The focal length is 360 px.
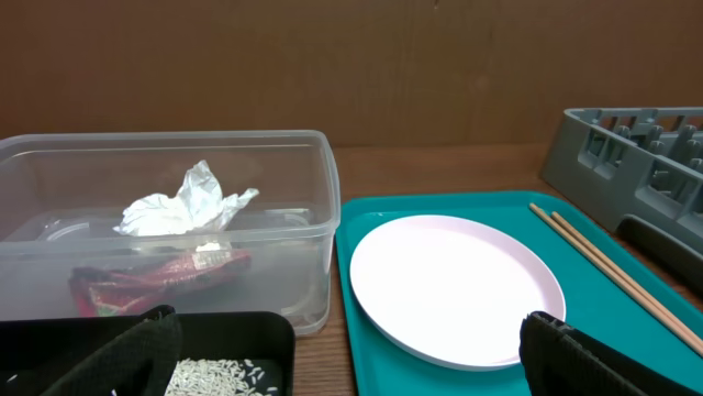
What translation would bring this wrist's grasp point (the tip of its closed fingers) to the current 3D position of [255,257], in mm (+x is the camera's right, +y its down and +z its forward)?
(-65, 6, 148)

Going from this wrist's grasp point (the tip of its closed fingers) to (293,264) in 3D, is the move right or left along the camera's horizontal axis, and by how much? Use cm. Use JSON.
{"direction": "left", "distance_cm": 4.1}

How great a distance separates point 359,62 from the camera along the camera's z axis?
1.830ft

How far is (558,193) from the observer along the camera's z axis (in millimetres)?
514

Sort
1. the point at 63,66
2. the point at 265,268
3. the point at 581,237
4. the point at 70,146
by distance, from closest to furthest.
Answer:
the point at 265,268 < the point at 70,146 < the point at 581,237 < the point at 63,66

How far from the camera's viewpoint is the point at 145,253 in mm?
230

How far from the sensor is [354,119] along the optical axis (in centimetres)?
60.5

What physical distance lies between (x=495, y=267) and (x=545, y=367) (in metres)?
0.29

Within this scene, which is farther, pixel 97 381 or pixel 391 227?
pixel 391 227

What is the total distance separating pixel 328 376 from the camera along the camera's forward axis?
0.26 meters

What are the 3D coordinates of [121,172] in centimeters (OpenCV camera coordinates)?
(-24.9, -2.9, 38.1)

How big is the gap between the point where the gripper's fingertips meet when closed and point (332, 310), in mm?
229

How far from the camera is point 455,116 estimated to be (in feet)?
2.04

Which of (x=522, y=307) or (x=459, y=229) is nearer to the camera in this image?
(x=522, y=307)

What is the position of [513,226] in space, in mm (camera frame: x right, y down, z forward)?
(195, 32, 432)

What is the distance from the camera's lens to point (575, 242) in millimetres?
401

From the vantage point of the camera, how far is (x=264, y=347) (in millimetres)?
260

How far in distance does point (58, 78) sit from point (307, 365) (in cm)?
57.2

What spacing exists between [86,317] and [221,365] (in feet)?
0.33

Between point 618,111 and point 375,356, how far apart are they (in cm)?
52.0

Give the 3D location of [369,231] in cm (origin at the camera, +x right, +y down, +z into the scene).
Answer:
(1.9, 3.7, 41.1)

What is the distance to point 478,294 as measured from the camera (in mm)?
330

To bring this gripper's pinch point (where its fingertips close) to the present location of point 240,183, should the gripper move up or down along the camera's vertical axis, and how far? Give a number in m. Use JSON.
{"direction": "up", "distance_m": 0.052}

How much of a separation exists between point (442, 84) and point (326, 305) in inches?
17.41

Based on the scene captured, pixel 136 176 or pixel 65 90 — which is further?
pixel 65 90

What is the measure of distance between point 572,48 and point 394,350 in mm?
582

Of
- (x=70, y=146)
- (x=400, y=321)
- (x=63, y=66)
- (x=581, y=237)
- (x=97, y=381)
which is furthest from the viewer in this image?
(x=63, y=66)
